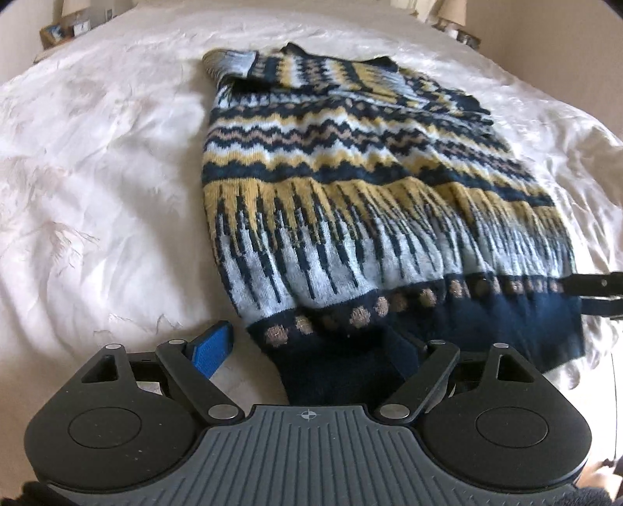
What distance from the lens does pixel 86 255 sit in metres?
0.143

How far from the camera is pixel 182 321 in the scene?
5.94 inches

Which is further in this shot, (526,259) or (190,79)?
(190,79)

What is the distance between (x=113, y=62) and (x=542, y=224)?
647 millimetres

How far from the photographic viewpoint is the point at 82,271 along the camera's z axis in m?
0.137

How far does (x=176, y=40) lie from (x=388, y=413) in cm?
60.1

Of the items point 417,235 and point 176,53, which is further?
point 176,53

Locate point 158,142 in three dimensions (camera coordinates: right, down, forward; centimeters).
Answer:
(-13.5, -10.8, 21.8)

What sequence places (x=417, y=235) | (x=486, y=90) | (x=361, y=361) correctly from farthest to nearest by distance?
(x=486, y=90) > (x=417, y=235) > (x=361, y=361)

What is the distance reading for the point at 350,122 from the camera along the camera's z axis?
268 mm

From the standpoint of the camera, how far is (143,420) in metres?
0.053

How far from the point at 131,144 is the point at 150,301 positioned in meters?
0.159

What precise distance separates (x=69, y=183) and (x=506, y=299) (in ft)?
1.198

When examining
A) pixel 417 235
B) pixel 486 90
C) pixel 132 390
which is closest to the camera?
pixel 132 390

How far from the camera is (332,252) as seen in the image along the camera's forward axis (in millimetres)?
159

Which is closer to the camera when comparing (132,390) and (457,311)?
(132,390)

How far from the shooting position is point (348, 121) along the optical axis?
264mm

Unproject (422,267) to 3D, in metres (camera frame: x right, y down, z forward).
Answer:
(0.070, 0.003, 0.170)

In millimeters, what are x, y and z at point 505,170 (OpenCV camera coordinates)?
(246, -116, 290)

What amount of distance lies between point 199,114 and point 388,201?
20.7 centimetres

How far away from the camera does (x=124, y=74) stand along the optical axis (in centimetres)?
27.1

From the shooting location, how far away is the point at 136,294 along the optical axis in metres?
0.148

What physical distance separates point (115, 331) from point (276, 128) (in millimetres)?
210
